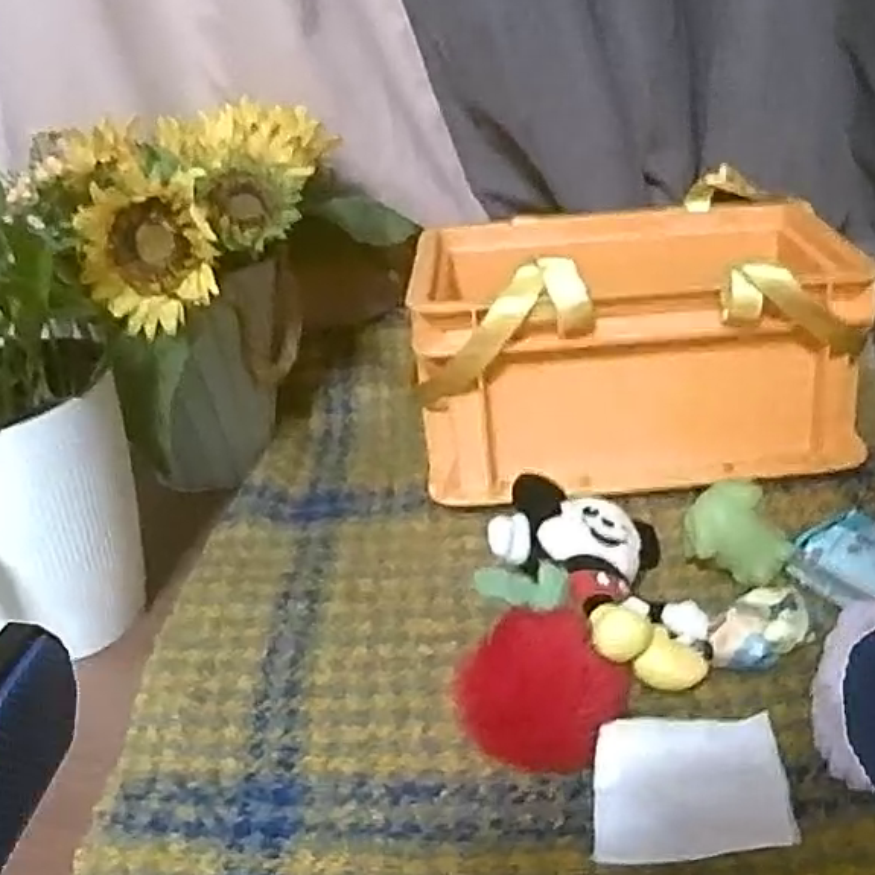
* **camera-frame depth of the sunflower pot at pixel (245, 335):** 63 centimeters
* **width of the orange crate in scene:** 28 centimeters
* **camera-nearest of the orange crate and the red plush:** the red plush
